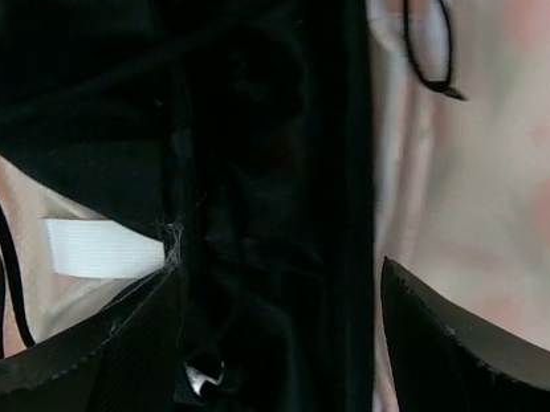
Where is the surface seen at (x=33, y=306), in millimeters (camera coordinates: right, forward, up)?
(-109, 236, -45)

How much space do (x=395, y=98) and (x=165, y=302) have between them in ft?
0.369

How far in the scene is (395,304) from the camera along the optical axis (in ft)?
0.423

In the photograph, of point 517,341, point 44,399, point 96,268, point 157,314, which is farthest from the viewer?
point 96,268

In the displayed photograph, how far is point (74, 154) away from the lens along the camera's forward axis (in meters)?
0.190

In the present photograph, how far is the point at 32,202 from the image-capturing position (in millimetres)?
223

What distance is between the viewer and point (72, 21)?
0.583 ft

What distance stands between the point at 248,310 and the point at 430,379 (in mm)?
108

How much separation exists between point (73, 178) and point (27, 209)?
4.7cm

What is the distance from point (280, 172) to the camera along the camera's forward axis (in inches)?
7.33

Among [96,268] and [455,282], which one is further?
[96,268]

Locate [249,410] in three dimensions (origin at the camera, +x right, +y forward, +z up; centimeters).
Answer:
(-1.0, 21.4, -8.4)

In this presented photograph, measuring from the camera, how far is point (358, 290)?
0.197 metres

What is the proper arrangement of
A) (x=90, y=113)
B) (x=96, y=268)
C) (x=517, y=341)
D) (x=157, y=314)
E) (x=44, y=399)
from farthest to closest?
(x=96, y=268) > (x=90, y=113) > (x=157, y=314) > (x=517, y=341) > (x=44, y=399)

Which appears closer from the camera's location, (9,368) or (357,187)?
(9,368)

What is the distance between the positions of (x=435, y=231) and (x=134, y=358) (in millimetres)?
130

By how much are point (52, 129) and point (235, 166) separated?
0.067m

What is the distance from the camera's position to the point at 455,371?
0.275 ft

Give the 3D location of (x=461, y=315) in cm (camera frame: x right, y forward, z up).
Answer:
(3.7, 10.2, -2.2)

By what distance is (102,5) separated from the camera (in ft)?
0.574

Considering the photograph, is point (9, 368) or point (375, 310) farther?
point (375, 310)

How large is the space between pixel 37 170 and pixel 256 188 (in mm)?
82

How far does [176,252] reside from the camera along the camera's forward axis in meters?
0.195
